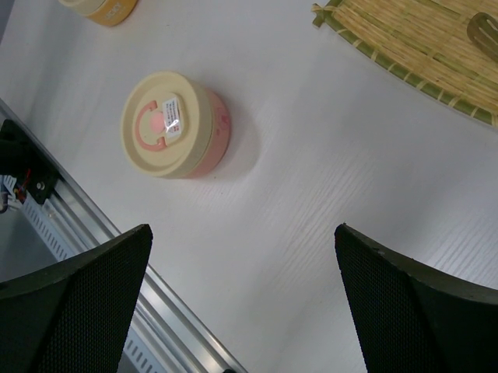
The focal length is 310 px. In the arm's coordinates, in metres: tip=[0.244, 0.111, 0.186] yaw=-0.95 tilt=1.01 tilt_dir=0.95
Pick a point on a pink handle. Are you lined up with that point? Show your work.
Pink handle: pixel (151, 106)
Spot straight below the gripper: (322, 218)
Gap right in the picture ≈ -0.170 m
Gap up in the picture ≈ 0.119 m
Picture right, in the arm's axes = (cos(yaw), sin(yaw)) = (cos(-0.95), sin(-0.95)) = (0.582, -0.813)
Picture up, in the arm's axes = (-sin(yaw), cos(yaw)) = (0.813, 0.582)
Move = gap right × picture right + gap up × picture up = -0.170 × (0.582, -0.813) + 0.119 × (0.813, 0.582) = (-0.002, 0.207) m
Goal = tip + move = (0.244, 0.111) + (-0.002, 0.207) = (0.242, 0.318) m
Length of the move = √((-0.002)² + 0.207²) = 0.207 m
Lined up (within 0.02 m)? 0.207 ≥ 0.02, so no
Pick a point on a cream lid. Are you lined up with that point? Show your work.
Cream lid: pixel (166, 120)
Spot straight below the gripper: (322, 218)
Gap right in the picture ≈ -0.147 m
Gap up in the picture ≈ 0.102 m
Picture right, in the arm's axes = (cos(yaw), sin(yaw)) = (cos(-0.95), sin(-0.95)) = (0.582, -0.813)
Picture up, in the arm's axes = (-sin(yaw), cos(yaw)) = (0.813, 0.582)
Move = gap right × picture right + gap up × picture up = -0.147 × (0.582, -0.813) + 0.102 × (0.813, 0.582) = (-0.003, 0.179) m
Goal = tip + move = (0.244, 0.111) + (-0.003, 0.179) = (0.241, 0.290) m
Length of the move = √((-0.003)² + 0.179²) = 0.179 m
Lined up (within 0.02 m)? 0.179 ≥ 0.02, so no
